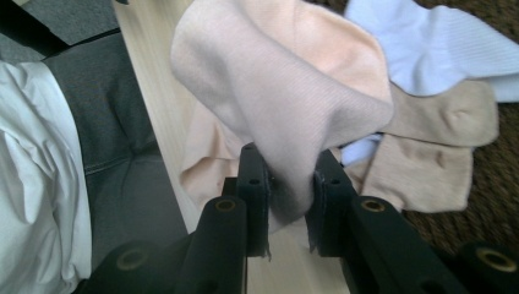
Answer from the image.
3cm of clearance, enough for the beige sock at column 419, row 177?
No.

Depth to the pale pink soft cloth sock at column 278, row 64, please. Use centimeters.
Approx. 8.4cm.

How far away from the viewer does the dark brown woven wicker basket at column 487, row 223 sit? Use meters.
Approx. 0.253m.

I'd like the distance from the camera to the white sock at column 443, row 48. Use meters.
Approx. 0.243m.

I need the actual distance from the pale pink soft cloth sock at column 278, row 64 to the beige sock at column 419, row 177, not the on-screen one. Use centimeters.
Approx. 21.1cm.

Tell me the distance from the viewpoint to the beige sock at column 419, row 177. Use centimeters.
Approx. 23.5cm.

